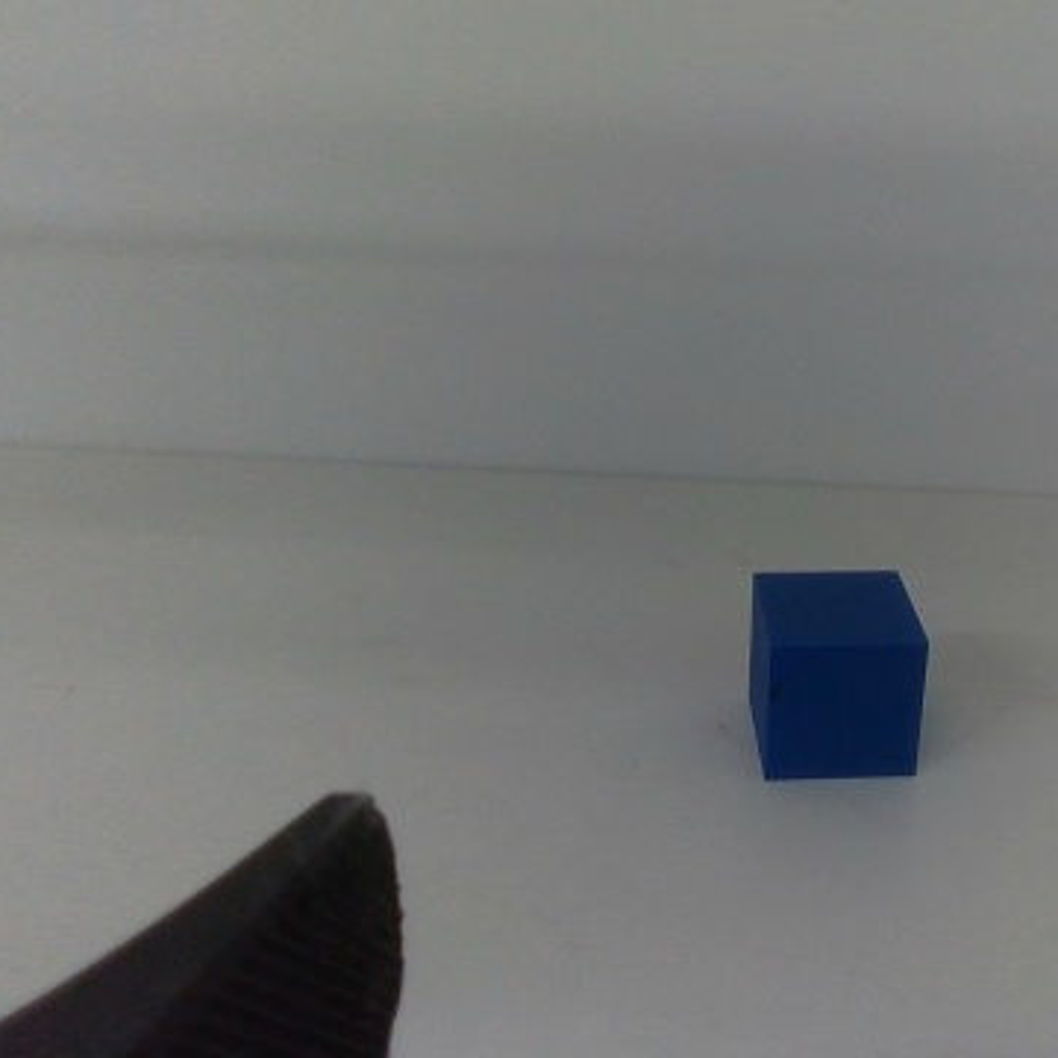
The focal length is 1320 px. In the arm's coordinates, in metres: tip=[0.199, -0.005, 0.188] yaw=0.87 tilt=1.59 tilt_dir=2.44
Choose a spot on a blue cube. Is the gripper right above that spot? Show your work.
Blue cube: pixel (833, 674)
Where the gripper would land: below the image
Error right in the image ≈ 0.025 m
Error up in the image ≈ 0.276 m
Image right, in the arm's axes = (cos(yaw), sin(yaw)) = (cos(0.87), sin(0.87)) = (0.645, 0.764)
Image up, in the arm's axes = (-sin(yaw), cos(yaw)) = (-0.764, 0.645)
Move = error right × image right + error up × image up = 0.025 × (0.645, 0.764) + 0.276 × (-0.764, 0.645) = (-0.195, 0.197) m
Goal = tip + move = (0.199, -0.005) + (-0.195, 0.197) = (0.004, 0.192) m
Length of the move = √((-0.195)² + 0.197²) = 0.277 m
Lined up (within 0.02 m)? 0.277 ≥ 0.02, so no
